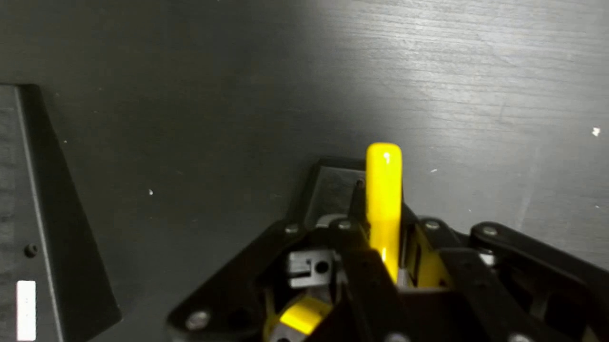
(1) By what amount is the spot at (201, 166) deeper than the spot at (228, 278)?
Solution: 7 inches
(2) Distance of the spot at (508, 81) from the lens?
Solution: 10 inches
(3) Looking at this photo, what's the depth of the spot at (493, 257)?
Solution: 4 inches
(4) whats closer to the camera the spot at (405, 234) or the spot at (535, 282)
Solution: the spot at (535, 282)
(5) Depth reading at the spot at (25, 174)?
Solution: 9 inches
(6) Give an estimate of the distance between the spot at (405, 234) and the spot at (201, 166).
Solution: 7 inches
